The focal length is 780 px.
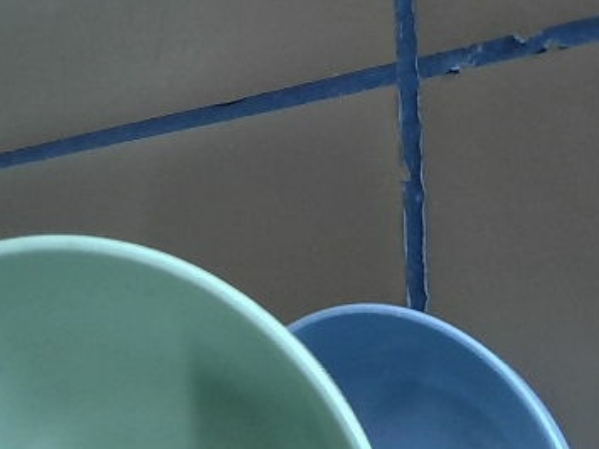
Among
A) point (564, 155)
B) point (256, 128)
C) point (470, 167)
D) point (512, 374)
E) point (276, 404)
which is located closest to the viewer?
point (276, 404)

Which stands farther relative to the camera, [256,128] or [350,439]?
[256,128]

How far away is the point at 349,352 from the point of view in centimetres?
28.9

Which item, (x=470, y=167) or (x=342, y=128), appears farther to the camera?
(x=342, y=128)

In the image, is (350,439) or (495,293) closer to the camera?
(350,439)

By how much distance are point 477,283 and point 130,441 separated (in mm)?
153

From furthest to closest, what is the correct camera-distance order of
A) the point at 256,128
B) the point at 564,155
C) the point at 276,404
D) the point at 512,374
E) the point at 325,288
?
the point at 256,128 → the point at 325,288 → the point at 564,155 → the point at 512,374 → the point at 276,404

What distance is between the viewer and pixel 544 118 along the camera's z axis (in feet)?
0.959

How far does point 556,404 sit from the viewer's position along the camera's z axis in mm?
279

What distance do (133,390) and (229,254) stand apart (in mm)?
181

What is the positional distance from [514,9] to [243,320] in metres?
0.201

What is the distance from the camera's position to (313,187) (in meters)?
0.349

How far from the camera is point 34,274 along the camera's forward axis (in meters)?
0.173

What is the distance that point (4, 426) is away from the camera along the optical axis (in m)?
0.192

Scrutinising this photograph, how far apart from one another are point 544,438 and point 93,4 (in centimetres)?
34.6

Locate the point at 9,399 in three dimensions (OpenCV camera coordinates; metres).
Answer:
(-0.068, 0.041, 0.190)

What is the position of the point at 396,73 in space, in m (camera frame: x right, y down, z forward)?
(0.042, -0.065, 0.331)

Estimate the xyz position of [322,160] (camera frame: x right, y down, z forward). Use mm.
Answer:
(10, -29, 348)

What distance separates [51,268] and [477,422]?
0.548ft

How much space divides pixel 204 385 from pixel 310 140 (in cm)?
18.5

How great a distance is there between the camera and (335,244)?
339 mm

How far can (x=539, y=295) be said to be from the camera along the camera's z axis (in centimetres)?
28.6

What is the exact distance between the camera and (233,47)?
38.6 centimetres
